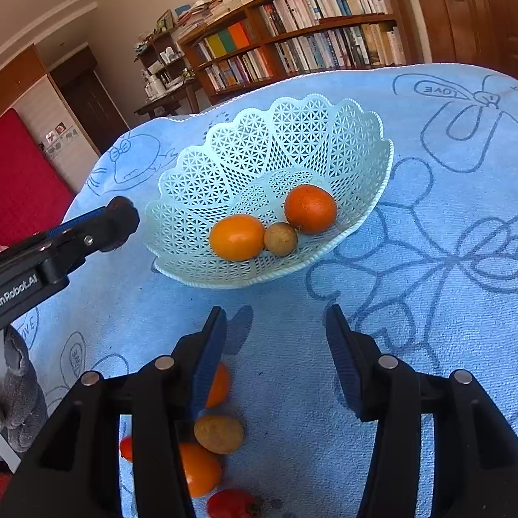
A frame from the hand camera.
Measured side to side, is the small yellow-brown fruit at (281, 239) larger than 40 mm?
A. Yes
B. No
B.
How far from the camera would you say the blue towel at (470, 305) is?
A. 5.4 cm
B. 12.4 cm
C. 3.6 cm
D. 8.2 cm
B.
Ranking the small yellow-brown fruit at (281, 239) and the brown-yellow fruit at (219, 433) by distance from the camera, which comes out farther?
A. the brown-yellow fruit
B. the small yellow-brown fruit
B.
